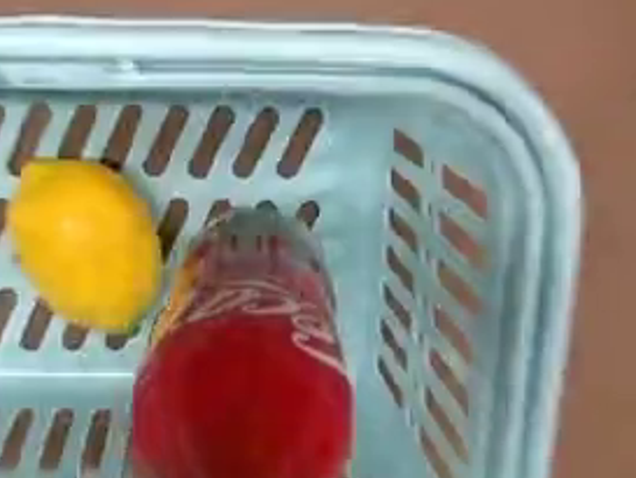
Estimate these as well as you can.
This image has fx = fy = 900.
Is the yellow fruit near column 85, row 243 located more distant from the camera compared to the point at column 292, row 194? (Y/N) N.
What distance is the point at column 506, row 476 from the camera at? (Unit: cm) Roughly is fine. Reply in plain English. That's 31 centimetres.
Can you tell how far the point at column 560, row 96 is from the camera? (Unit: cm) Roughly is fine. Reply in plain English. Estimated at 45 centimetres.
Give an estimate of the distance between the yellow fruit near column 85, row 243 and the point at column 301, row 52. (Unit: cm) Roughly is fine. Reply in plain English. Looks like 18 centimetres.
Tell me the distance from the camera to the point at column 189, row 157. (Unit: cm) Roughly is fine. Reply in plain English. Looks like 44 centimetres.
